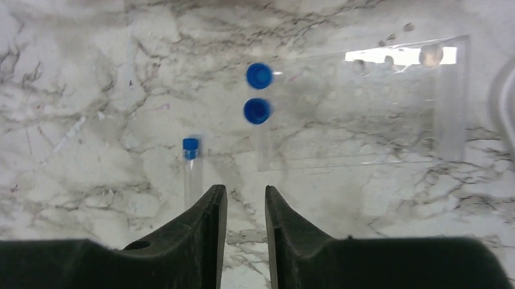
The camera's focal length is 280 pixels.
### find the forward offset of the blue cap seen at (x=260, y=72) from the fingertips along the tool axis
Report lengths in m. No need to be exact.
approx. 0.04 metres

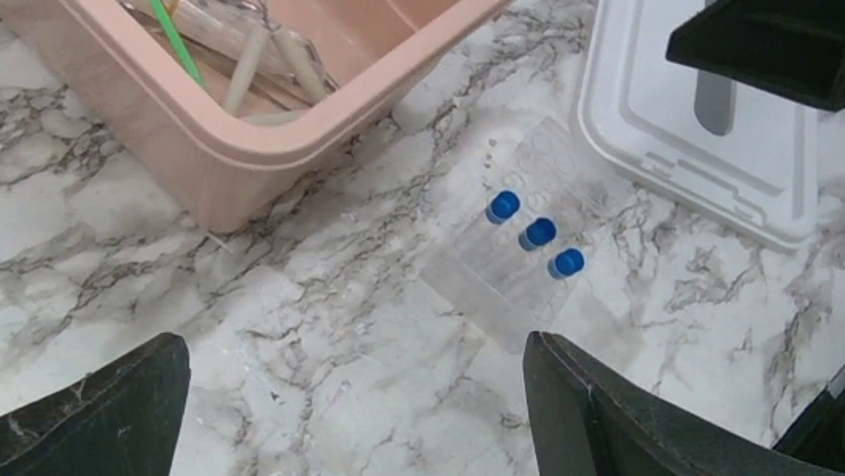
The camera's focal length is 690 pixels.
### find the forward offset of the white lid from the fingertips along the tool axis
Report lengths in m. No need to be exact.
approx. 0.33 metres

